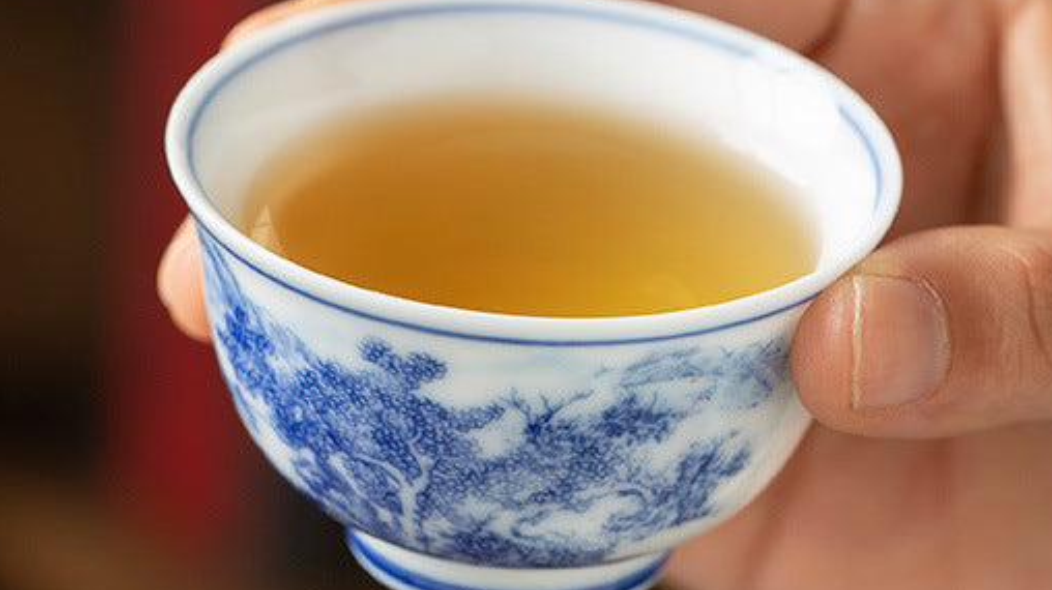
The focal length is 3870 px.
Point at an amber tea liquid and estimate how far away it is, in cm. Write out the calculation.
Pixel: (531, 212)
Edges: (253, 195), (812, 232)
Size in the image = √((812 − 253)² + (232 − 195)²) = 560 px
Actual size ≈ 5.6 cm
Depth = focal length × actual size / size in the image = 3870 × 5.6 / 560 = 38.7 cm
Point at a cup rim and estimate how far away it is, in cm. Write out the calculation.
Pixel: (514, 321)
Edges: (166, 141), (899, 197)
Size in the image = √((899 − 166)² + (197 − 141)²) = 735 px
Actual size ≈ 6.8 cm
Depth = focal length × actual size / size in the image = 3870 × 6.8 / 735 = 35.8 cm
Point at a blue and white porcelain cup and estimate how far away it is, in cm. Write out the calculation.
Pixel: (520, 392)
Edges: (210, 292), (856, 261)
Size in the image = √((856 − 210)² + (292 − 261)²) = 647 px
Actual size ≈ 6.1 cm
Depth = focal length × actual size / size in the image = 3870 × 6.1 / 647 = 36.5 cm
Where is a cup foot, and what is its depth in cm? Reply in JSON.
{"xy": [504, 582], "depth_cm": 38.0}
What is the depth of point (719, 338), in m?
0.35
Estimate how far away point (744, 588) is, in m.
0.47
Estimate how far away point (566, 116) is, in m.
0.40
